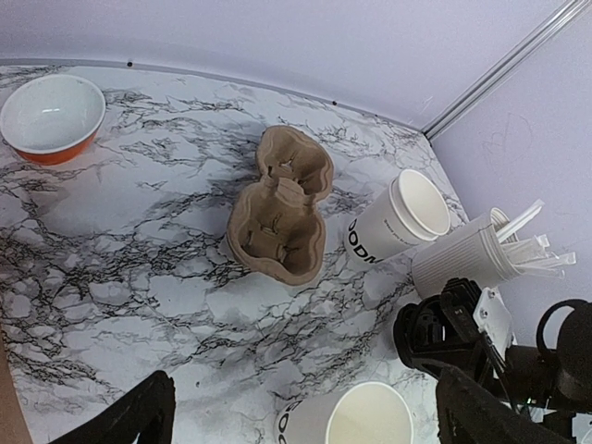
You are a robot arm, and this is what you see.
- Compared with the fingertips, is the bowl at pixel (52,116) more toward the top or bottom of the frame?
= top
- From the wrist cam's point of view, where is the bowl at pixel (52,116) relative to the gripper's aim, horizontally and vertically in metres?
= 0.280 to the left; 0.094 up
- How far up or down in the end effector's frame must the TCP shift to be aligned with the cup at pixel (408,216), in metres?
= 0.036 down
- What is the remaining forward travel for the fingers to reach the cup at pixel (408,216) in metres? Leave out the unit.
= 0.235
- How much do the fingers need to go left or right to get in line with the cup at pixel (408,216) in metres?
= 0.112 to the right
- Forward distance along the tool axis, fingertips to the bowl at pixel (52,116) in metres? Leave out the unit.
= 0.223
